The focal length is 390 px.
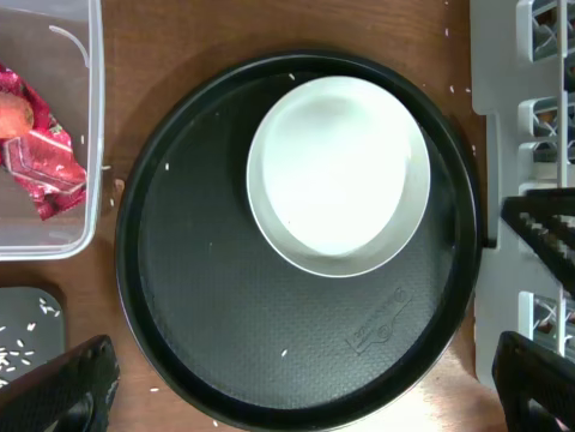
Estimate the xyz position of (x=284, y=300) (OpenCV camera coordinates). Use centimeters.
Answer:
(-0.3, 8.1, 37.5)

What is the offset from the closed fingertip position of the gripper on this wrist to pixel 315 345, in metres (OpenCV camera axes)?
(0.024, 0.095, 0.292)

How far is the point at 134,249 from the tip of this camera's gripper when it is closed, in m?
0.269

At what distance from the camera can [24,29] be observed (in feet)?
0.995

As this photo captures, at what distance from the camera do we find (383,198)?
394mm

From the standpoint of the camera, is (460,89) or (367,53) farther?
(460,89)

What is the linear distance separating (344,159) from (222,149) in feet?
0.385

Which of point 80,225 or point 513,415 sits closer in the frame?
point 513,415

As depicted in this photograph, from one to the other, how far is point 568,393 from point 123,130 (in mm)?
338

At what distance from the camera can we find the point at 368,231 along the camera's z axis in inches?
15.43

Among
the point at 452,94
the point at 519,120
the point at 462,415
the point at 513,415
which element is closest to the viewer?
the point at 513,415

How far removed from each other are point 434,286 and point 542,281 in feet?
0.343

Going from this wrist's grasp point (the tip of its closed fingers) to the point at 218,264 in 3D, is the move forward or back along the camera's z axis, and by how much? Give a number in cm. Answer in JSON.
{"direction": "forward", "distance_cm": 26.1}

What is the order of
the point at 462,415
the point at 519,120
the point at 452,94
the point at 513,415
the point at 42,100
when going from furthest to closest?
the point at 462,415
the point at 452,94
the point at 519,120
the point at 42,100
the point at 513,415

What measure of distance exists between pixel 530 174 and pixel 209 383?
36.8cm

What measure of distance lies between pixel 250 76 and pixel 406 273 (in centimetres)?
25.2

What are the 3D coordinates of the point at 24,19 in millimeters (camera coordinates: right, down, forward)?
(-199, -148, 303)

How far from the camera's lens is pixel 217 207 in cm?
35.2

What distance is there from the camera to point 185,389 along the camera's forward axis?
0.340 meters

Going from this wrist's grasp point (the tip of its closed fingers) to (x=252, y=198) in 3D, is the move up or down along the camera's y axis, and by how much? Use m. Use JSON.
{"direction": "up", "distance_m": 0.049}

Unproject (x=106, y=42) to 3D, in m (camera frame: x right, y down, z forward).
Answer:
(-0.147, -0.141, 0.322)

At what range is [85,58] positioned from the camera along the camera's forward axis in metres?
0.315

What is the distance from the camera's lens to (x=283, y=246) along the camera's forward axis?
0.357 meters

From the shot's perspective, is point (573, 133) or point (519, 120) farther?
point (573, 133)

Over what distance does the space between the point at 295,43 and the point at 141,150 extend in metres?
0.172

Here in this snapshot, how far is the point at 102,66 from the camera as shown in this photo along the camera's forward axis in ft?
1.020

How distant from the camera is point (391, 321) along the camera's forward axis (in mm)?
409
